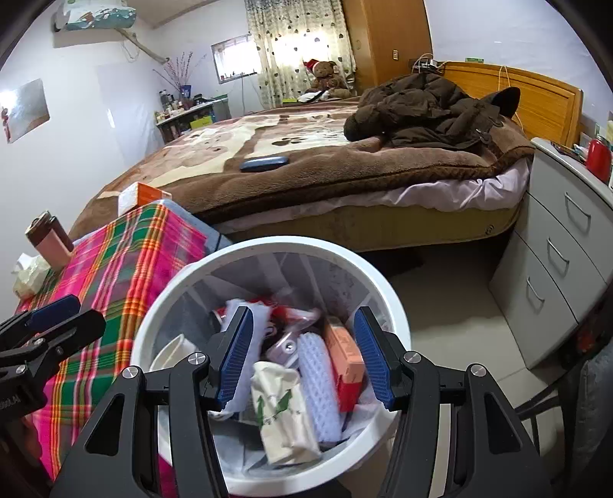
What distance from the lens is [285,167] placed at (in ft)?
1.772

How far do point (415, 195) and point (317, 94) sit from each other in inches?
77.53

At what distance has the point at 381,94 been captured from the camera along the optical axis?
0.673 m

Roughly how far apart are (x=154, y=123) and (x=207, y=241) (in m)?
2.320

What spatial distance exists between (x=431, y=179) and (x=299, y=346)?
1.585 feet

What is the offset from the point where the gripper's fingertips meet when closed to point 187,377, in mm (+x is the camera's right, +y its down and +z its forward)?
(-39, 4, -64)

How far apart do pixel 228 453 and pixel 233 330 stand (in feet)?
0.508

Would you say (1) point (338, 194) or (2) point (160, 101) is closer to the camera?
(1) point (338, 194)

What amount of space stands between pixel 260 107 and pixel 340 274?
2.598 metres

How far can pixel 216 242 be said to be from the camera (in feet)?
1.703

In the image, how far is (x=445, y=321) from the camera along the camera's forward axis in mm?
638

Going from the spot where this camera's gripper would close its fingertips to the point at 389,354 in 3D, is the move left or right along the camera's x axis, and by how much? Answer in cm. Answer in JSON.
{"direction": "right", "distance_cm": 3.3}

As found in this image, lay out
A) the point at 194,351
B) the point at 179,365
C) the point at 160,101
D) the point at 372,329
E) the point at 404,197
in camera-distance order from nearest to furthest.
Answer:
1. the point at 179,365
2. the point at 372,329
3. the point at 194,351
4. the point at 404,197
5. the point at 160,101

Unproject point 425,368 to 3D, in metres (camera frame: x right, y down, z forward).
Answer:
(0.045, 0.040, 0.069)

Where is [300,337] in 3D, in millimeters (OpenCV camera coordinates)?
(0, 82, 228)

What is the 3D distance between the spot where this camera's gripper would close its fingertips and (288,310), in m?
0.134

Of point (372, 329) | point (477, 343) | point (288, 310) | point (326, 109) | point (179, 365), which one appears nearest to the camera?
point (179, 365)

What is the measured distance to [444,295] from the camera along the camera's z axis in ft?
2.322

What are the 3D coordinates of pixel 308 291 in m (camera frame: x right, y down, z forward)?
(0.009, 0.043, 0.276)

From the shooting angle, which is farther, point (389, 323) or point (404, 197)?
point (404, 197)

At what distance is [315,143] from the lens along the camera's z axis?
0.747m

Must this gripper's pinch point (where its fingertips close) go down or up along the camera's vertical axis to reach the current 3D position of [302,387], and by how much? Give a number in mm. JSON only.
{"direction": "down", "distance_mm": 75}

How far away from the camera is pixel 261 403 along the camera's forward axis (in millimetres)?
172

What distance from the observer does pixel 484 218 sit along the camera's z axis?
495mm

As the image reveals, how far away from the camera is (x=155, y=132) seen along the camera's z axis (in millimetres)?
1887

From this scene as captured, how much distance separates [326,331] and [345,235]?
352 mm
